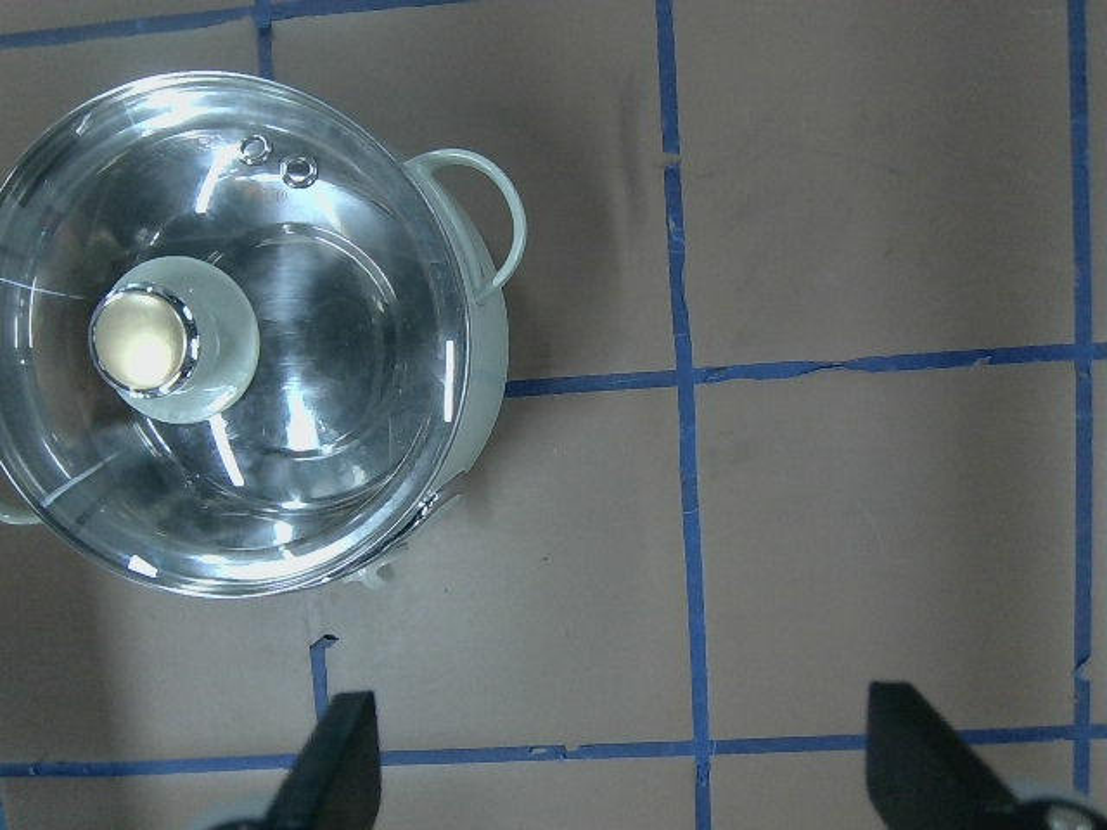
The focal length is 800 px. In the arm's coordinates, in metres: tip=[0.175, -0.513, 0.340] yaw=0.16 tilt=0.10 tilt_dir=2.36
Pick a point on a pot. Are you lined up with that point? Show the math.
Pot: pixel (156, 339)
Where the gripper would land: (611, 490)
Offset right in the image ≈ -0.169 m
Offset up in the image ≈ 0.086 m
Image right, in the arm's axes = (cos(yaw), sin(yaw)) = (cos(0.16), sin(0.16)) = (0.987, 0.159)
Image up, in the arm's axes = (-sin(yaw), cos(yaw)) = (-0.159, 0.987)
Move = offset right × image right + offset up × image up = -0.169 × (0.987, 0.159) + 0.086 × (-0.159, 0.987) = (-0.180, 0.058) m
New position = tip + move = (0.175, -0.513) + (-0.180, 0.058) = (-0.005, -0.455) m
Length of the move = √((-0.180)² + 0.058²) = 0.189 m
Lined up (within 0.02 m)? 0.189 ≥ 0.02, so no
